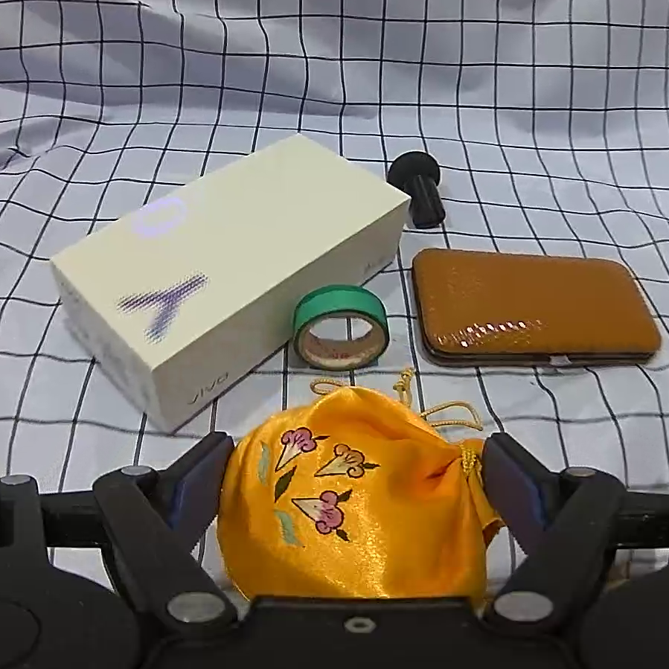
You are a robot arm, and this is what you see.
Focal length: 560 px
**Question:** If the black peg were moved to exactly where the green tape roll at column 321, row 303 is, would it look smaller in the photo?
**Answer:** No.

**Question:** Which way should the gripper drift, left or right, to bump into the brown case at column 487, row 307?
**Answer:** Right.

**Question:** Suppose you stand behind the camera facing the same way. Which shoulder, left or right, is the brown case at column 487, row 307 closer to?
**Answer:** Right.

**Question:** If the photo were read like a map with north at the top, which of the green tape roll or the black peg would be further north?
**Answer:** The black peg.

**Question:** Hit the white box at column 181, row 294 from its right side, as seen in the image: would it move toward the picture's middle?
**Answer:** No.

